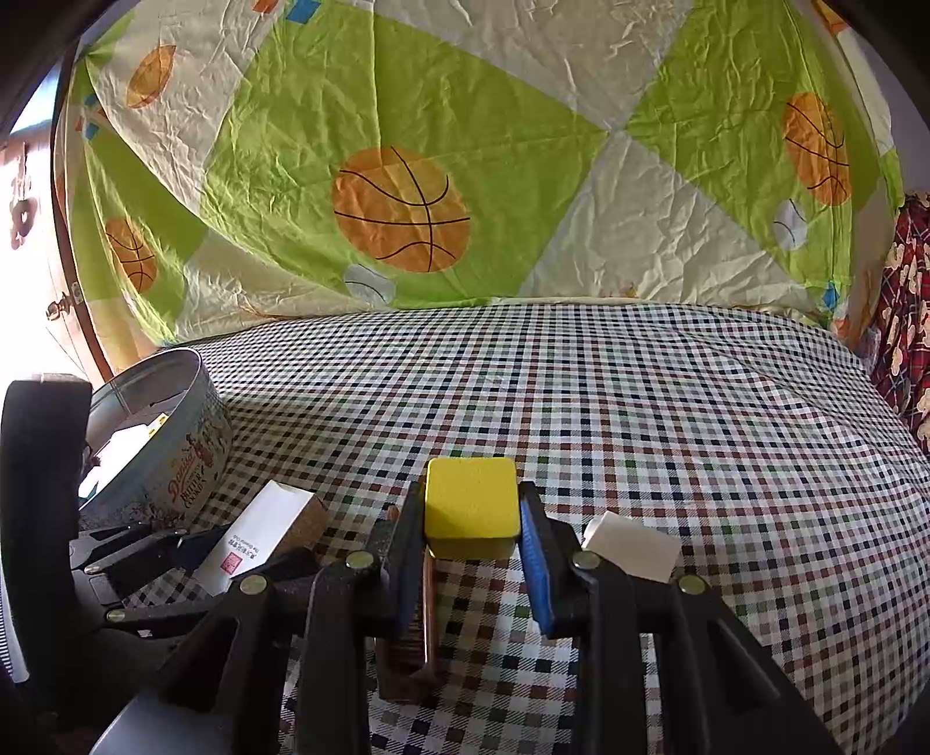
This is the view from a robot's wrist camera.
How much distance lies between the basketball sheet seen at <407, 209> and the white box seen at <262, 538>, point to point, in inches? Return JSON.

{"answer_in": 13.6}

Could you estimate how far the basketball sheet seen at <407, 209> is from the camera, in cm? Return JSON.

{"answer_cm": 34.8}

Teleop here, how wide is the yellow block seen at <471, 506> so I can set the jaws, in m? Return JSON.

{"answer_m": 0.028}

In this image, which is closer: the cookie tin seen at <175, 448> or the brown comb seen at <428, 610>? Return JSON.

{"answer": "brown comb"}

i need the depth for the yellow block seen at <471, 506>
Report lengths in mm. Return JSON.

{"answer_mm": 105}

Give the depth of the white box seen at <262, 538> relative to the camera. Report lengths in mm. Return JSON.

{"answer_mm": 142}

